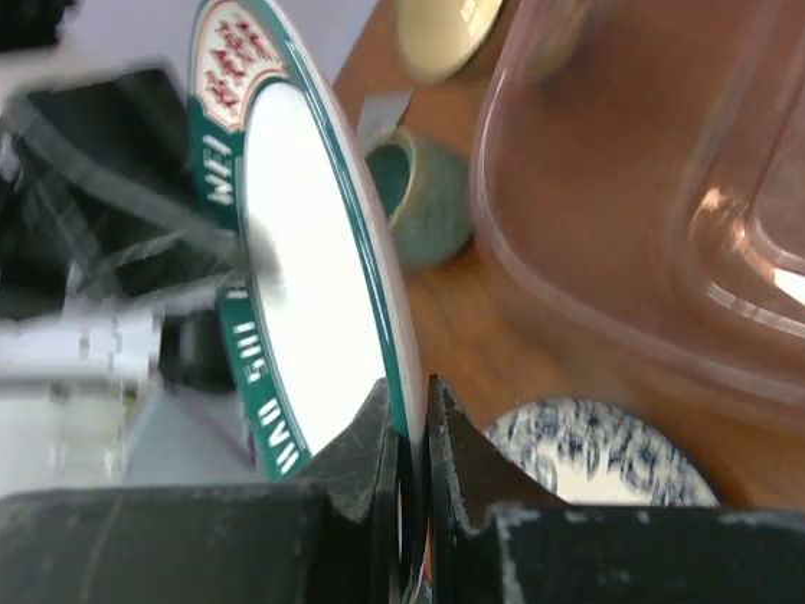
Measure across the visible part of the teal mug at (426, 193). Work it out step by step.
Physical size ≈ 10.9 cm
Edges: (404, 128), (448, 258)
Size in the image = √((448 - 404)² + (258 - 128)²) = 137 px
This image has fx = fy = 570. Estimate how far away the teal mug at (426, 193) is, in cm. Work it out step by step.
Distance from the camera = focal length · physical size / size in the image = 570 · 10.9 / 137 = 45.4 cm
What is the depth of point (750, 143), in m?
0.334
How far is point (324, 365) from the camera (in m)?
0.215
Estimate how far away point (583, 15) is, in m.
0.447
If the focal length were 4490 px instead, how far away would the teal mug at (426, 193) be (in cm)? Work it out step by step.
Distance from the camera = focal length · physical size / size in the image = 4490 · 10.9 / 137 = 357.2 cm
